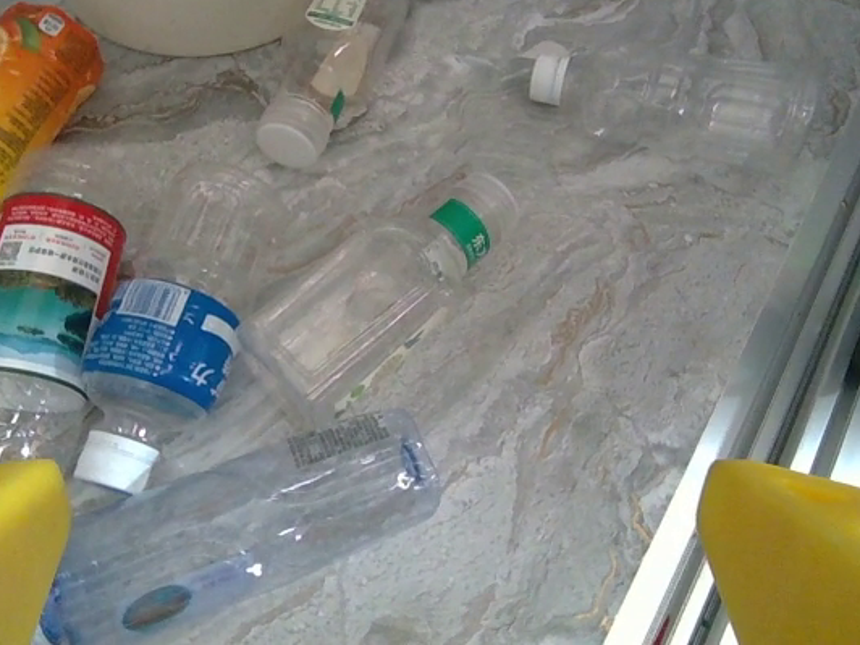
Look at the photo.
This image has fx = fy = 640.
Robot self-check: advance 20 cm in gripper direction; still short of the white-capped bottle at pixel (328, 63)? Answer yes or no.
yes
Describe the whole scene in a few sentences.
Several clear plastic bottles lie on a grey marble-patterned surface, some with colourful labels. An orange package is in the upper left corner, and a metal rail runs along the right side. Two yellow gripper fingers show at the bottom edges.
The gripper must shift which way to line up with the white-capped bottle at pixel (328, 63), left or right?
left
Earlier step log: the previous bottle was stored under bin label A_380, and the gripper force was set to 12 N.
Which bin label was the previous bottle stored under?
A_380
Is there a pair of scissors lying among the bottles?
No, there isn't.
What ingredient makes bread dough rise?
Yeast
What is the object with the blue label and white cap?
A plastic bottle
